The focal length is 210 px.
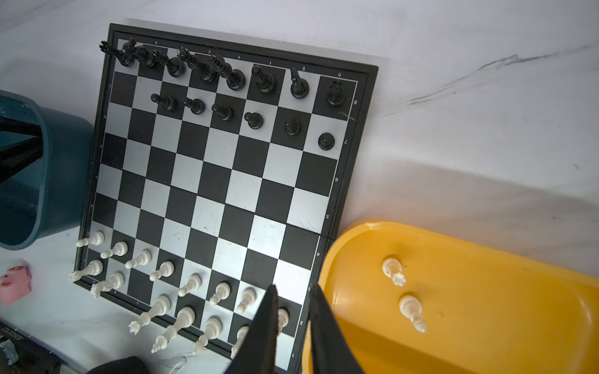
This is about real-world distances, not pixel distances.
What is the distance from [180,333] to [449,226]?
0.314m

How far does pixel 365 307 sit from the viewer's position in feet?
0.719

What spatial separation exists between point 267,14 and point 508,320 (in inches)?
14.72

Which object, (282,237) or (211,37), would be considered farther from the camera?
(211,37)

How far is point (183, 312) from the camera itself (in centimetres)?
23.8

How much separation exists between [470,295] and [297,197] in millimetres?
186

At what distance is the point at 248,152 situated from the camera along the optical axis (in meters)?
0.222

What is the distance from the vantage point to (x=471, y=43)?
195mm

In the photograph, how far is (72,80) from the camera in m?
0.296

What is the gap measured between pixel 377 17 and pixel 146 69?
26.1 centimetres

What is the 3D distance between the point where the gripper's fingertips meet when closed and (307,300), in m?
0.139

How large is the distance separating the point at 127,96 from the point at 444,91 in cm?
34.9

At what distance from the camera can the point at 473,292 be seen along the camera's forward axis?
19.8 cm

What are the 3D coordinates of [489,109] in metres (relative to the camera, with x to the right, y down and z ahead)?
(0.183, -0.058, 0.193)

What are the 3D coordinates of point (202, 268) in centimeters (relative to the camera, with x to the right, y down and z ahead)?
(-10.2, 9.7, 23.8)

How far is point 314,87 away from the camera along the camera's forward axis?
0.206 m

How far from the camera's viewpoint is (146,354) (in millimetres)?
285

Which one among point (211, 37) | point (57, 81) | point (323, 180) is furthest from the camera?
point (57, 81)

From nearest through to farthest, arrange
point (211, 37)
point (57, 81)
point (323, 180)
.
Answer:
point (323, 180), point (211, 37), point (57, 81)

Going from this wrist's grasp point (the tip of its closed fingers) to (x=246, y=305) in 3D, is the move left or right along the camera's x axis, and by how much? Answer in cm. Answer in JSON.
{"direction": "left", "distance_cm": 4.4}

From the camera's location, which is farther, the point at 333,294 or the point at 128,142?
the point at 128,142

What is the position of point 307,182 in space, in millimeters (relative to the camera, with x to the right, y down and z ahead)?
(16, 5, 210)

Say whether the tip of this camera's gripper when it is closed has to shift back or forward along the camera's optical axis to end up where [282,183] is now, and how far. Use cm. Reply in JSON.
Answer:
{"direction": "forward", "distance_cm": 12.1}

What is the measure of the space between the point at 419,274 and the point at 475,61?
19.6 cm

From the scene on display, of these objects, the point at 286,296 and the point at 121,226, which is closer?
the point at 286,296

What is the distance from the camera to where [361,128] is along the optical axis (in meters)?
0.197

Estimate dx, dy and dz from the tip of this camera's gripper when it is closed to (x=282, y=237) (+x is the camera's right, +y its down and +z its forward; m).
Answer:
(-0.009, 0.008, 0.123)
